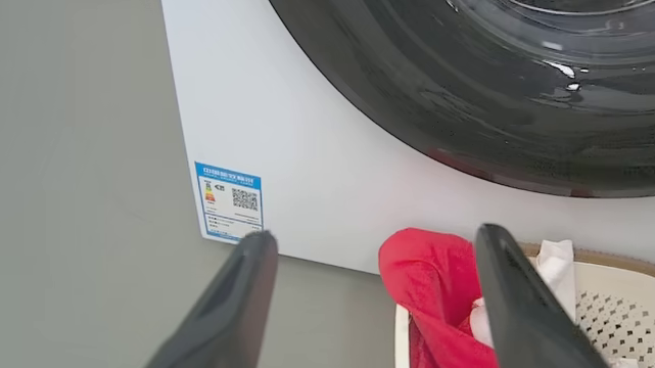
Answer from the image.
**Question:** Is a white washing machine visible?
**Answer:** yes

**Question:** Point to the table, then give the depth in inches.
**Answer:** I can't find the table in this picture.

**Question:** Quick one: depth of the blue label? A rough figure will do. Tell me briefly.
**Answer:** Approximately 20 inches.

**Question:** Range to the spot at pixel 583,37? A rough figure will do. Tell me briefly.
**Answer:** The depth is 13 inches.

